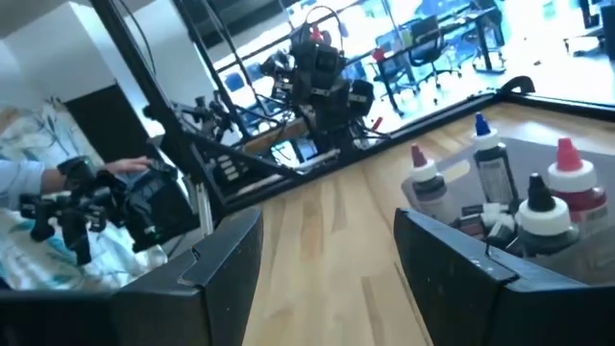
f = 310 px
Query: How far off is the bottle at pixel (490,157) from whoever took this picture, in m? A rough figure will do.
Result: 0.36 meters
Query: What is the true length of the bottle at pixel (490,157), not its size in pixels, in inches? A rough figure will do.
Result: 4 inches
